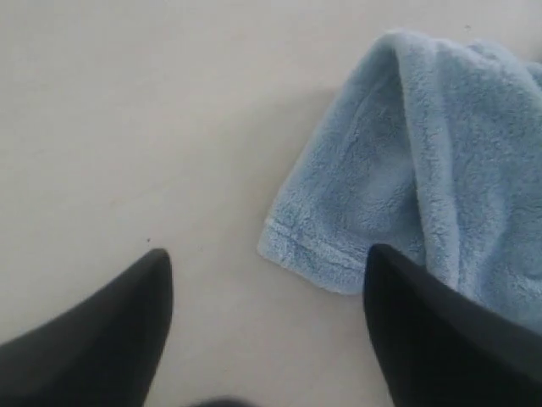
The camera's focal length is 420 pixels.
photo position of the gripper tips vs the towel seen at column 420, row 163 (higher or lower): lower
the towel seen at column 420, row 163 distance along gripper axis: 4.4 inches
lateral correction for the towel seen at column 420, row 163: right
